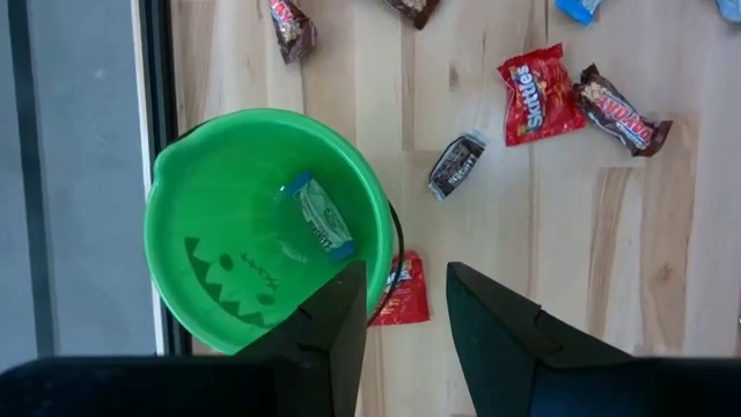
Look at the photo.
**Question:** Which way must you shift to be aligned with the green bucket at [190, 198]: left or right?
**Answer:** Left, no doubt.

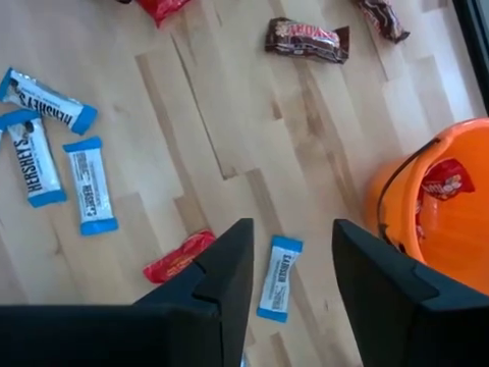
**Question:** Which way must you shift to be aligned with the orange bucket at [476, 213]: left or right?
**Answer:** Right, no doubt.

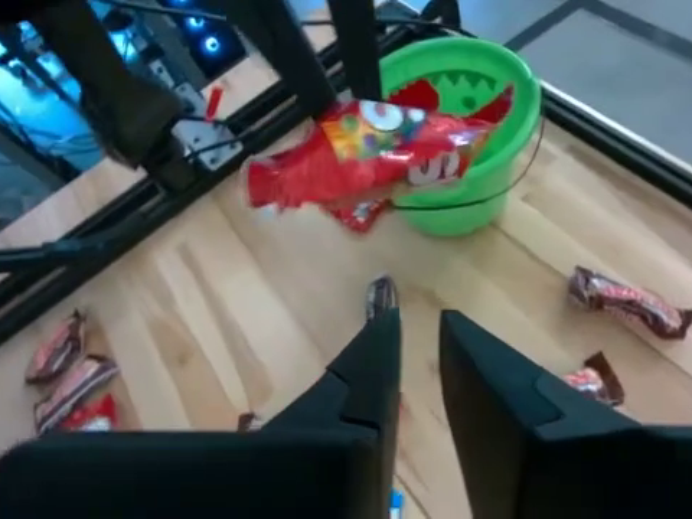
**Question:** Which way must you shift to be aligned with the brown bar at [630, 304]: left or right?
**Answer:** Right, no doubt.

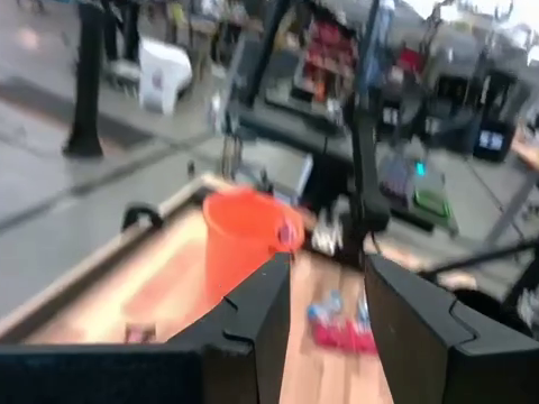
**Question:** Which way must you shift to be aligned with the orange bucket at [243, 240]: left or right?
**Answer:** Left, no doubt.

